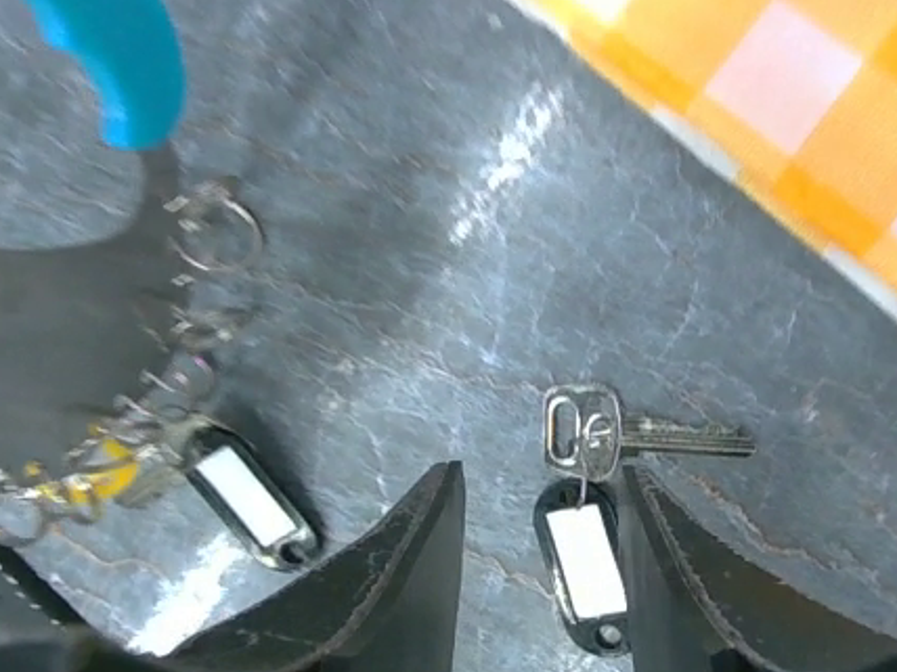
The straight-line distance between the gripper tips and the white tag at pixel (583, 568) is 2.7 inches.
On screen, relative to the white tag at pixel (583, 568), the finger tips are higher.
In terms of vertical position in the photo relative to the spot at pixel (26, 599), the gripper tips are further up.
